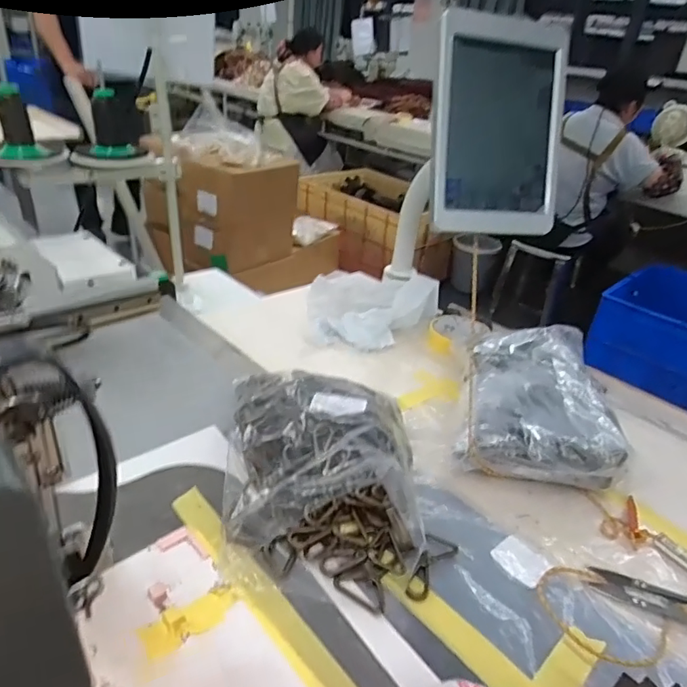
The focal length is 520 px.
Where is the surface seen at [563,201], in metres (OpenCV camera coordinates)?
(0.909, -0.586, 2.173)

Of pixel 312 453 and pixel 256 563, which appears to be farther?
pixel 312 453

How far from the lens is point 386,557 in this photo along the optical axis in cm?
40.5

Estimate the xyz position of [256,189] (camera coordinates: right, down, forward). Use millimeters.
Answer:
(-320, -567, 1946)

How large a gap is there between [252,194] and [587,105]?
148.7 centimetres

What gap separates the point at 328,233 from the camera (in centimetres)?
240.6

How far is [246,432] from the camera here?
0.474 metres

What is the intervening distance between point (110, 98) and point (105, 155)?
90 millimetres

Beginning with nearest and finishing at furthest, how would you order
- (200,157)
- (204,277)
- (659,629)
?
(659,629) → (204,277) → (200,157)

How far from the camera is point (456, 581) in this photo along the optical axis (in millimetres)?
396

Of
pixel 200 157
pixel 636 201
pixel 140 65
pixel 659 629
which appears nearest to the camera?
pixel 659 629

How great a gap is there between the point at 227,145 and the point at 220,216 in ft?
0.854

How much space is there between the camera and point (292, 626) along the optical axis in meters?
0.352

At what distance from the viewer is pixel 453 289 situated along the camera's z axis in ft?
9.525

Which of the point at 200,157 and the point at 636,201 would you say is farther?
the point at 636,201

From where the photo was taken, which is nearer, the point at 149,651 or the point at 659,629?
the point at 149,651

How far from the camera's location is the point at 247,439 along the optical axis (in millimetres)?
468

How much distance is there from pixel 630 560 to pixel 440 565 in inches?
6.83

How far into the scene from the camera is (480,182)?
559mm

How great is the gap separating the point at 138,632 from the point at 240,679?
7.3 cm

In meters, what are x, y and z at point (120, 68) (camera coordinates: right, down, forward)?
(-0.358, -0.441, 0.848)

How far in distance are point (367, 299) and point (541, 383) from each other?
11.88 inches

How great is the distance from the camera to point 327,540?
16.11 inches
